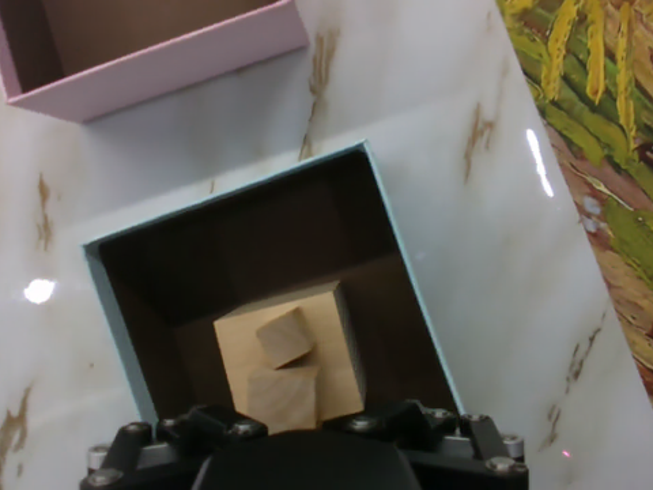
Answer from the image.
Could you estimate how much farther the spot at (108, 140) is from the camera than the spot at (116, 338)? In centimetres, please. 6.9
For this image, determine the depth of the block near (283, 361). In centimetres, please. 27.5
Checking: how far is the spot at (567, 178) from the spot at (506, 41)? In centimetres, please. 8.2
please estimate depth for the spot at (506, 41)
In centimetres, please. 33.6
